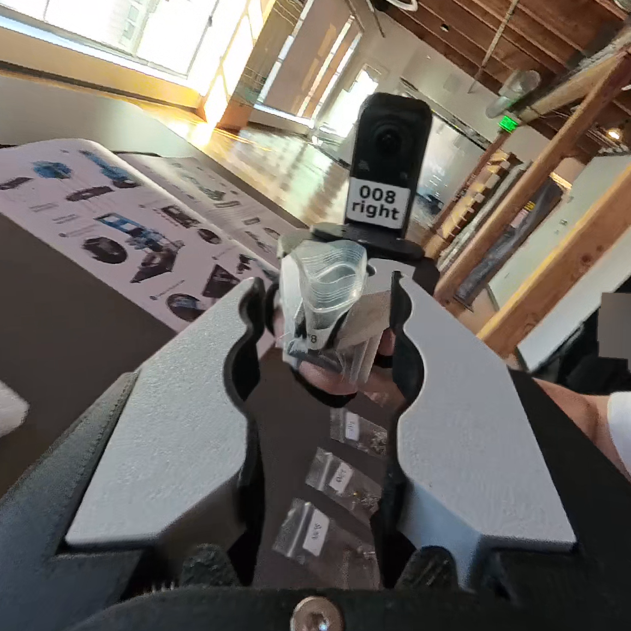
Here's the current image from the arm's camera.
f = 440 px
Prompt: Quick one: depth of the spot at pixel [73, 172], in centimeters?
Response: 41.6 centimeters

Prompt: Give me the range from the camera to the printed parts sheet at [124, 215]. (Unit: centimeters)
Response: 40.8 centimeters

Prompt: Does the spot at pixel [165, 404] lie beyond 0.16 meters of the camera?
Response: no

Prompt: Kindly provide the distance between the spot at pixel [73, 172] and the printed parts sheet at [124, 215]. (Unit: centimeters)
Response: 6.4 centimeters

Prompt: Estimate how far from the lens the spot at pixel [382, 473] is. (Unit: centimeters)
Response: 32.8 centimeters

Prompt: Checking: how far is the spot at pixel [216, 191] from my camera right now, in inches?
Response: 25.4 inches

